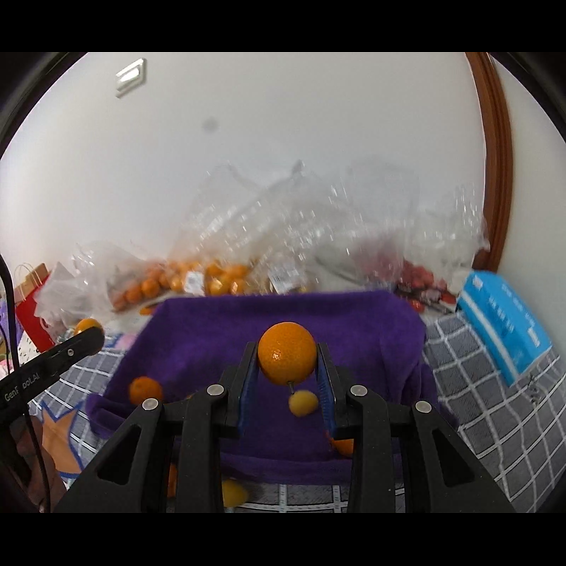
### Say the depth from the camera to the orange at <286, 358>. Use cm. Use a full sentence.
The orange at <286, 358> has a depth from the camera of 10.0 centimetres.

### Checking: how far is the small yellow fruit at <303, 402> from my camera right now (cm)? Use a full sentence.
The small yellow fruit at <303, 402> sits 17.1 centimetres from the camera.

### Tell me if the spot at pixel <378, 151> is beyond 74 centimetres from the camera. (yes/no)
no

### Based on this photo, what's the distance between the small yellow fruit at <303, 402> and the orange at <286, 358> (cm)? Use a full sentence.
A string stretched from the small yellow fruit at <303, 402> to the orange at <286, 358> would measure 9.6 centimetres.

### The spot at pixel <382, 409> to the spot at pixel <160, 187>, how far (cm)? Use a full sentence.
The vector from the spot at pixel <382, 409> to the spot at pixel <160, 187> has a length of 48.6 centimetres.

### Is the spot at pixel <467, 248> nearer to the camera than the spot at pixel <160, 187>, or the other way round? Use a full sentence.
Of the spot at pixel <160, 187> and the spot at pixel <467, 248>, the shallower in depth is the spot at pixel <467, 248>.

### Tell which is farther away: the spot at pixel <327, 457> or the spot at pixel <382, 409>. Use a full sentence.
Between the spot at pixel <327, 457> and the spot at pixel <382, 409>, the more distant from the lens is the spot at pixel <327, 457>.

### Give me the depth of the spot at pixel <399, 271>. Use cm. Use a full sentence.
The depth of the spot at pixel <399, 271> is 27.8 centimetres.

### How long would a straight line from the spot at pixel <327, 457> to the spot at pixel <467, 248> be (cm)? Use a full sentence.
Between the spot at pixel <327, 457> and the spot at pixel <467, 248>, the distance is 41.7 centimetres.

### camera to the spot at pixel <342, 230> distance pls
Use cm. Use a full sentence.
The spot at pixel <342, 230> is at a depth of 26.0 centimetres.

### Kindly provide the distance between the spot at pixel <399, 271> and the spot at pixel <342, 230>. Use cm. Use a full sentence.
A straight line from the spot at pixel <399, 271> to the spot at pixel <342, 230> would be 10.2 centimetres long.

